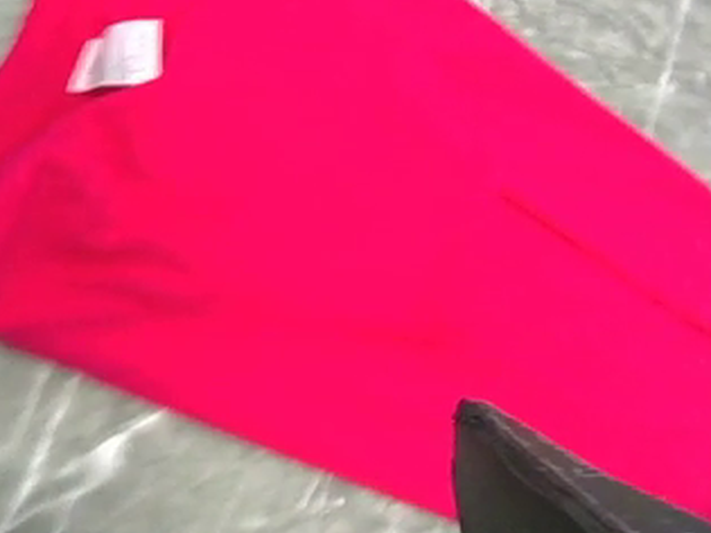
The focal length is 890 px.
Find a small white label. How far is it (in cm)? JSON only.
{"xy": [125, 57], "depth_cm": 36.1}
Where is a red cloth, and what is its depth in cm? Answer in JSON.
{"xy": [362, 220], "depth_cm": 42.9}
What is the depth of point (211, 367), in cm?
38.1
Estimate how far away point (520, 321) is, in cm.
48.6
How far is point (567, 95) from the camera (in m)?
0.518
